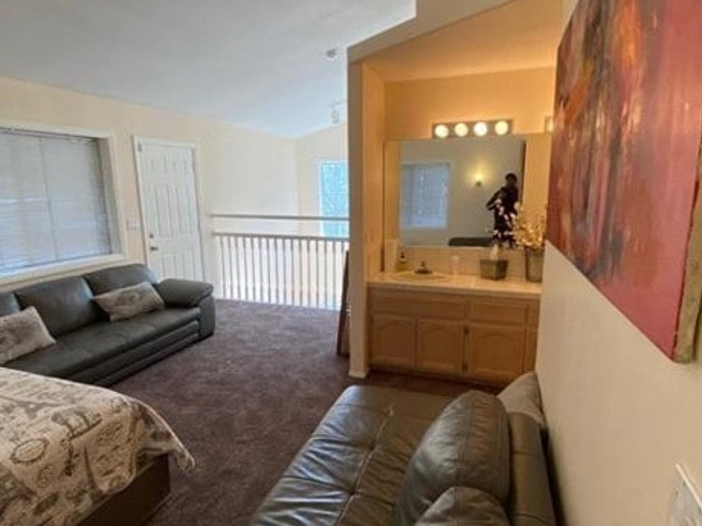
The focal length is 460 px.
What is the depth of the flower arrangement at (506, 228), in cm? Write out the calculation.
Edge pixels: (500, 202), (499, 248)
Real span ~ 35.3 cm
Span in pixels = sqrt((500 - 499)**2 + (248 - 202)**2) = 46 px
Distance from the camera = focal length * real span / span in pixels = 460 * 35.3 / 46 = 353.0 cm
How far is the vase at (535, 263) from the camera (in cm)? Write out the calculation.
Edge pixels: (535, 248), (533, 282)
Real span ~ 25.3 cm
Span in pixels = sqrt((535 - 533)**2 + (282 - 248)**2) = 34 px
Distance from the camera = focal length * real span / span in pixels = 460 * 25.3 / 34 = 342.3 cm
